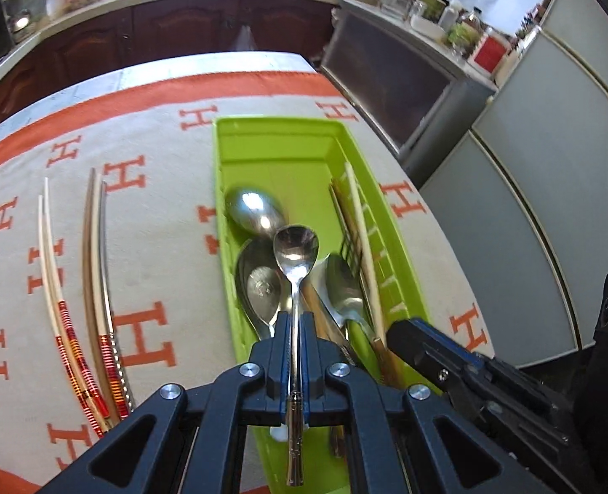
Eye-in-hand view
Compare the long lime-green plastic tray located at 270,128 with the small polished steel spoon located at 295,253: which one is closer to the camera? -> The small polished steel spoon is nearer the lens.
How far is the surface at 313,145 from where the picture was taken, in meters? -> Around 0.232 meters.
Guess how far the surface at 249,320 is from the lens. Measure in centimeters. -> Roughly 15.5 centimeters.
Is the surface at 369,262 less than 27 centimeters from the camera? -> Yep
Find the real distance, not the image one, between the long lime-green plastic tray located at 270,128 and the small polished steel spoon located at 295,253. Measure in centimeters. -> Around 12.4 centimeters.
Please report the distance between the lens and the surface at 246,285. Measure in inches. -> Roughly 6.4 inches.
